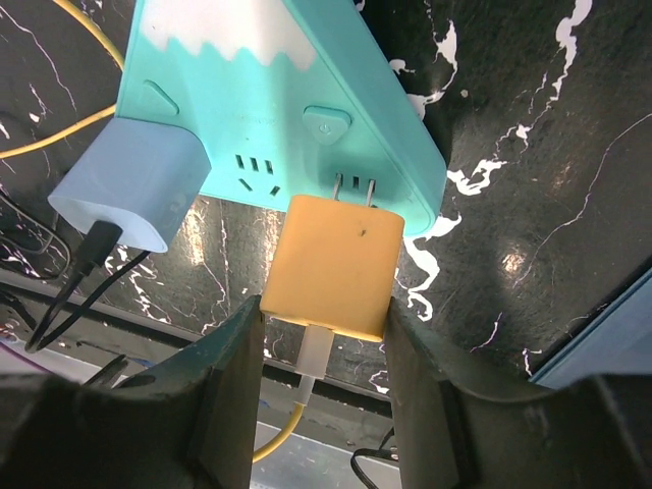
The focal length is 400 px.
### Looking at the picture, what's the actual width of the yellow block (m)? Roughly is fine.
~0.04 metres

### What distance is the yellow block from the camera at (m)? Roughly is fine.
~0.13 metres

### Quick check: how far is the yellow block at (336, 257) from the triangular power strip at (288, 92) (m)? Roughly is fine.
~0.05 metres

